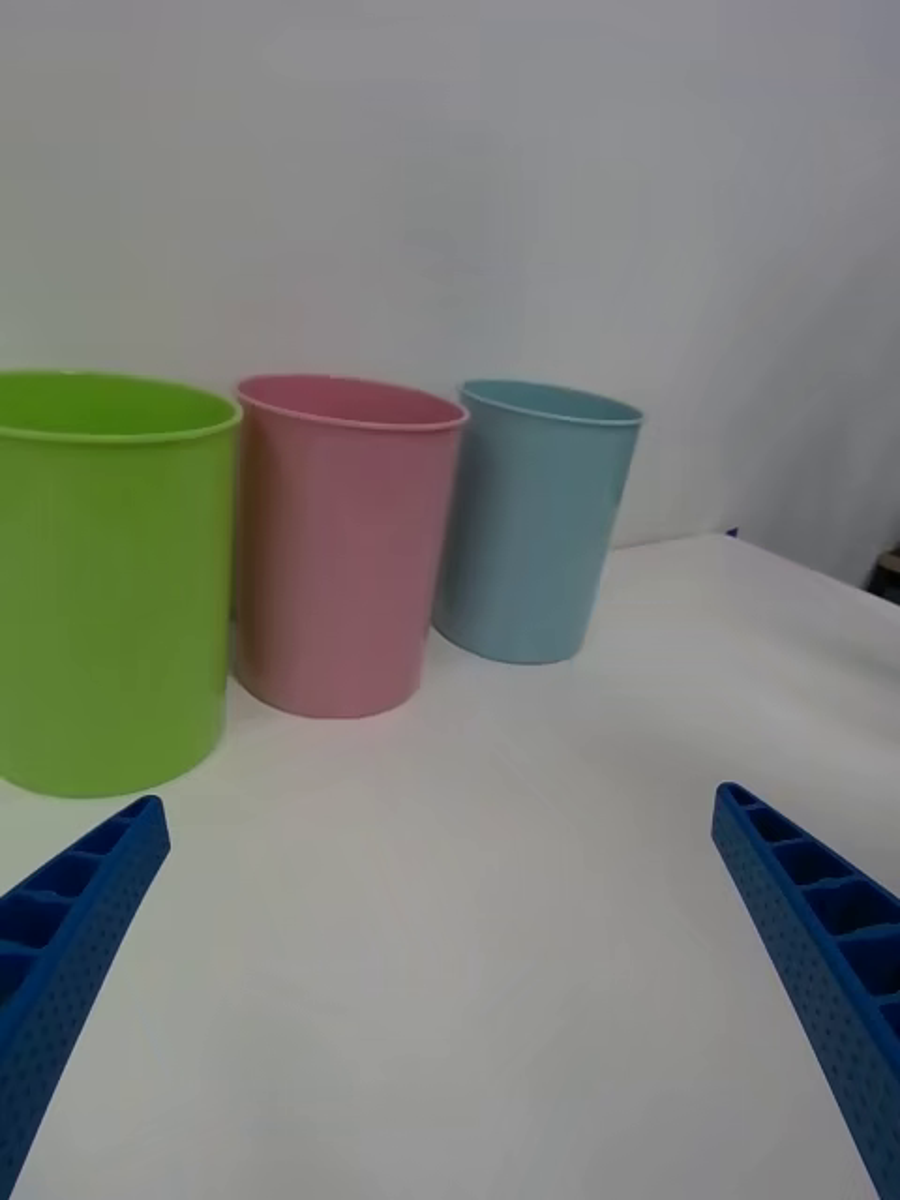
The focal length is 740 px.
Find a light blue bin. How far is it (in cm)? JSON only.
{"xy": [537, 525], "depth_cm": 58.0}
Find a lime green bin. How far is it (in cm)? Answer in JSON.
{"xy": [105, 584], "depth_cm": 37.4}
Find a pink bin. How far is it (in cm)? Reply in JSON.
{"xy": [340, 552], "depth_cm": 46.7}
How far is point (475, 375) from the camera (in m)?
0.677
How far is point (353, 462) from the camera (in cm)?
44.2
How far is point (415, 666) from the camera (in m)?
0.553
